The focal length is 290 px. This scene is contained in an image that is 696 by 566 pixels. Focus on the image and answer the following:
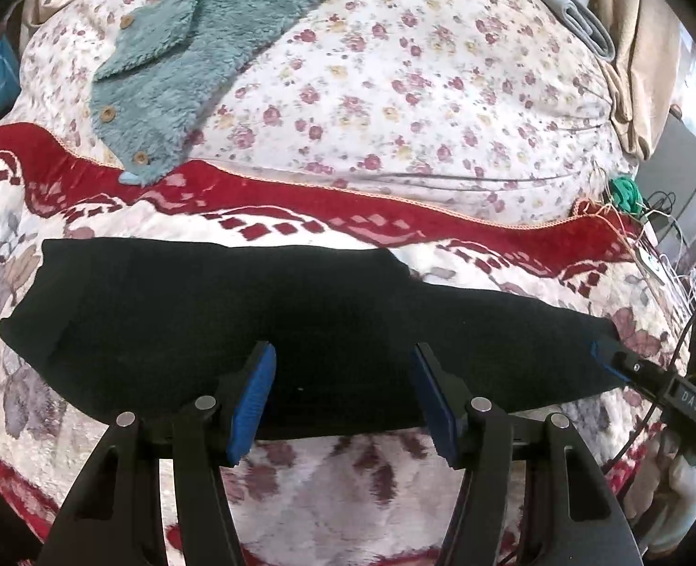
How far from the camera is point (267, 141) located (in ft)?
1.153

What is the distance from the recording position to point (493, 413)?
0.072m

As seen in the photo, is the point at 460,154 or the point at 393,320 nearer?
the point at 393,320

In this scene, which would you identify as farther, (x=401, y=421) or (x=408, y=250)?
(x=408, y=250)

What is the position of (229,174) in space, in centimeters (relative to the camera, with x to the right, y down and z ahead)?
(-16.6, -15.2, 35.5)

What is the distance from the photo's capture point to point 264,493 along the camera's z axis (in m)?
0.124

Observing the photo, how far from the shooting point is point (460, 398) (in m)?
0.082

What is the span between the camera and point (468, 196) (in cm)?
42.5

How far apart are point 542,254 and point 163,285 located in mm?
558

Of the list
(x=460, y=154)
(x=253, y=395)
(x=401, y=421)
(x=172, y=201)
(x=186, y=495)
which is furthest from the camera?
(x=460, y=154)

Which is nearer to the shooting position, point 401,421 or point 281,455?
point 281,455

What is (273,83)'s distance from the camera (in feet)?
1.047

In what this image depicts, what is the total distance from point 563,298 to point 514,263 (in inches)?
4.10

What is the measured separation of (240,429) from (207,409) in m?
0.011

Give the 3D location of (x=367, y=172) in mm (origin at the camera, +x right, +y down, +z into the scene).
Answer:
(29, -159, 390)

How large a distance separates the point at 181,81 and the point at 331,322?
0.384 meters

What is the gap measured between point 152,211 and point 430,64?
0.455 meters

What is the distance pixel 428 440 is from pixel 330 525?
87mm

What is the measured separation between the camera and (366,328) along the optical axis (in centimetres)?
18.8

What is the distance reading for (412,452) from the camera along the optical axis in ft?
0.529

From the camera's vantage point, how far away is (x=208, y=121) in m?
0.321

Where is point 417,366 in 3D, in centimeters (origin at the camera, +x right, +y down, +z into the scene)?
(2.8, 3.3, 10.7)

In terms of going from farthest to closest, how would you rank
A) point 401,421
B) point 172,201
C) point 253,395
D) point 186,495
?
1. point 172,201
2. point 401,421
3. point 253,395
4. point 186,495
